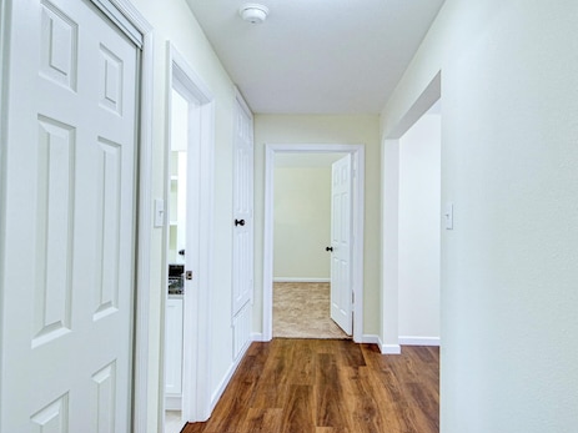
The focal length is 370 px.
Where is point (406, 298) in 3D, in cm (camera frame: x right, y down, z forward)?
(119, 83, 364)

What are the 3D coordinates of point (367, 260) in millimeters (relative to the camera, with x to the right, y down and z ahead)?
(813, 448, 3721)

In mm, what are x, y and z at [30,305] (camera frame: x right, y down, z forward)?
(-621, 214, 919)

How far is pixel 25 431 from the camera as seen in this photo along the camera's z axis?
2.99 ft

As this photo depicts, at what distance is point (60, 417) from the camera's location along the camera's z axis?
104 centimetres

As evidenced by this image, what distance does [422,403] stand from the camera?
8.17ft

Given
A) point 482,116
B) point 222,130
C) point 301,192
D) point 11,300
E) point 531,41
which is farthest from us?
point 301,192

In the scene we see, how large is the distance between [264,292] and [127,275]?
248 cm

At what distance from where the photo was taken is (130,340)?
1.40m

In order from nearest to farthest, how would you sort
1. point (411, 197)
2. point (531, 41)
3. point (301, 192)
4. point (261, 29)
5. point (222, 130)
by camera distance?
1. point (531, 41)
2. point (261, 29)
3. point (222, 130)
4. point (411, 197)
5. point (301, 192)

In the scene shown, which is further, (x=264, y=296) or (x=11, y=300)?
(x=264, y=296)

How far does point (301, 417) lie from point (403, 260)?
192 centimetres

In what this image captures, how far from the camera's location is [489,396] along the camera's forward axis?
1.29m

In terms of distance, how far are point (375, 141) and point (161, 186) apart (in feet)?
8.66

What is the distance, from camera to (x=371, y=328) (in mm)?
3723

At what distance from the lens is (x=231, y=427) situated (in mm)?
2212

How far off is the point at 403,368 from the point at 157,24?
118 inches

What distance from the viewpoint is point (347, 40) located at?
7.26ft

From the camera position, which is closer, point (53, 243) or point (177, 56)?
point (53, 243)

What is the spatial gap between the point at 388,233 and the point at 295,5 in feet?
7.21

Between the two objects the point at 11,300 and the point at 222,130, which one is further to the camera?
the point at 222,130

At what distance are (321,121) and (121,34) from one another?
2.65 metres

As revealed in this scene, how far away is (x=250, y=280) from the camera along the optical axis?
359cm
